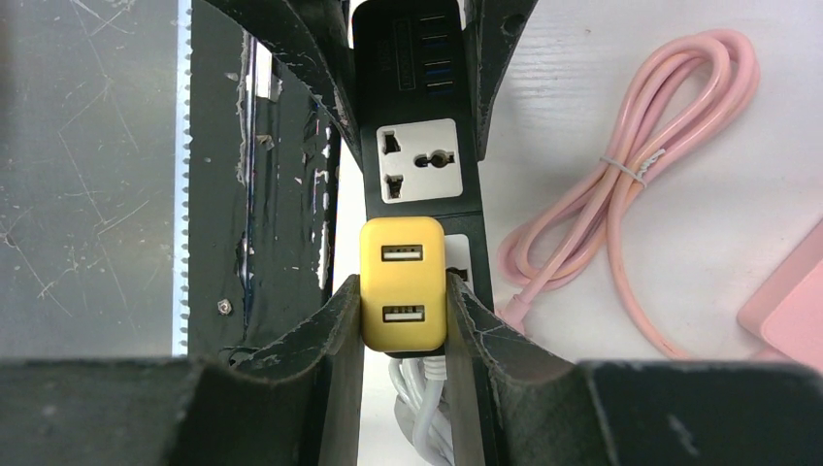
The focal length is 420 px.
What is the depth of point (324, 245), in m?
0.292
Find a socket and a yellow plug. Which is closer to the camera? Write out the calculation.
Socket: pixel (418, 150), depth ≈ 17.7 cm
Yellow plug: pixel (401, 240), depth ≈ 12.7 cm
Compare the depths: 12.7 < 17.7
Answer: yellow plug
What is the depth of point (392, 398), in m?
0.287
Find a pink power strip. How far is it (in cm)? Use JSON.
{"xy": [781, 313], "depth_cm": 20.5}
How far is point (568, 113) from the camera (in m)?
0.248
